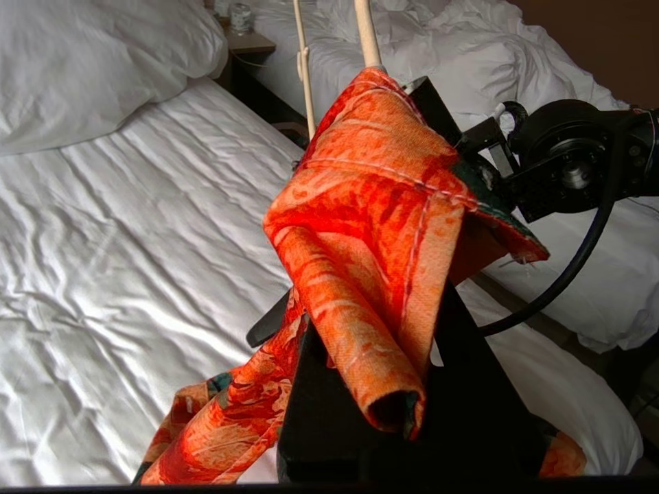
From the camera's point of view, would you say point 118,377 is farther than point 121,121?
No

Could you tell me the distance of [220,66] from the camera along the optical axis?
4.116 ft

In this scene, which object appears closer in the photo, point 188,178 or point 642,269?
point 188,178

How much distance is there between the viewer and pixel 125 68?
908mm

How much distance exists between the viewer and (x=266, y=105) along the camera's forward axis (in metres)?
1.842

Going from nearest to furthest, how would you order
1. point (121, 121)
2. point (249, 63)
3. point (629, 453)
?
1. point (629, 453)
2. point (121, 121)
3. point (249, 63)

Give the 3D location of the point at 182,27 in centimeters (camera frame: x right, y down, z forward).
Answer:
(-34.6, -51.4, 105.7)

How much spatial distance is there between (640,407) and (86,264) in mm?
1592

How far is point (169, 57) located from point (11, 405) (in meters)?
0.793

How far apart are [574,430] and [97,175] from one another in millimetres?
868

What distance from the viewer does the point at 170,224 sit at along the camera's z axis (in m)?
0.749

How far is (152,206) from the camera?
77.1 centimetres

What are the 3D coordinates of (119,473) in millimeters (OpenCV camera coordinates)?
(-218, 235, 459)

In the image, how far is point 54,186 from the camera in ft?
2.491

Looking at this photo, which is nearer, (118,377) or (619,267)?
(118,377)

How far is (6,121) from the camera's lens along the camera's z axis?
2.506 ft

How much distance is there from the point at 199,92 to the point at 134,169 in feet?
1.181

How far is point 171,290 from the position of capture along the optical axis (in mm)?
644

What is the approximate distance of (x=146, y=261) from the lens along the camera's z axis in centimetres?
67.8

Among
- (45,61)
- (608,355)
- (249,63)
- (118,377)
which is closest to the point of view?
(118,377)

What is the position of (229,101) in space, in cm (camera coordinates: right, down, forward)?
(-24.9, -35.9, 111.9)

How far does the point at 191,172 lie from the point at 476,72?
91.6cm

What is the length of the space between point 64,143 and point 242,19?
1.203m
